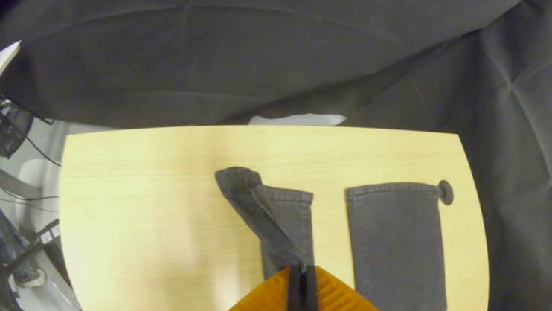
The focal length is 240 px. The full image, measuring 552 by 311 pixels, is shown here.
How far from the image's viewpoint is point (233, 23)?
60.2cm

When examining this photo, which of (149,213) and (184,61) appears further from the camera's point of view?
(184,61)

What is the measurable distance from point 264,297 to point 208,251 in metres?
0.191

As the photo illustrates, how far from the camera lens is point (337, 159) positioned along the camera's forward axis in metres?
0.349

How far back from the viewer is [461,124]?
72.3 centimetres

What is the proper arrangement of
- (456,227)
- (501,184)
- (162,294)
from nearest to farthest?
(162,294) → (456,227) → (501,184)

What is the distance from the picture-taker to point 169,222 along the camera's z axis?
26.6 centimetres

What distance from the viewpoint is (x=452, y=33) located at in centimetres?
62.6

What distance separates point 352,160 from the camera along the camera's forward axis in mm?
355

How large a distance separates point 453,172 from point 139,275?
60.1 cm

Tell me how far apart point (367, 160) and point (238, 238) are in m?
0.238

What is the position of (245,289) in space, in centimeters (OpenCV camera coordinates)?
(-4.1, 18.5, 24.7)

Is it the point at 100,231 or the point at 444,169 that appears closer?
the point at 100,231

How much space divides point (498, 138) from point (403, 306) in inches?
28.34

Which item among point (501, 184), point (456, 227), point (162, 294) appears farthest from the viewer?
point (501, 184)

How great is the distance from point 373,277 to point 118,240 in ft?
1.170

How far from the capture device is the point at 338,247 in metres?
0.293

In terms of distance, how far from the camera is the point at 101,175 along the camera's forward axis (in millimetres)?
265

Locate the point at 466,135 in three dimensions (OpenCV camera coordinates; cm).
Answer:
(72.1, -10.4, 69.1)

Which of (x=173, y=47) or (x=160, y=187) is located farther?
(x=173, y=47)

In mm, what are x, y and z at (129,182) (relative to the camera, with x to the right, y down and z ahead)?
(-197, 37, 272)

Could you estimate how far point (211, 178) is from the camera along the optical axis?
0.300 metres

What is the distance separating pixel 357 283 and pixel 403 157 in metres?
0.259
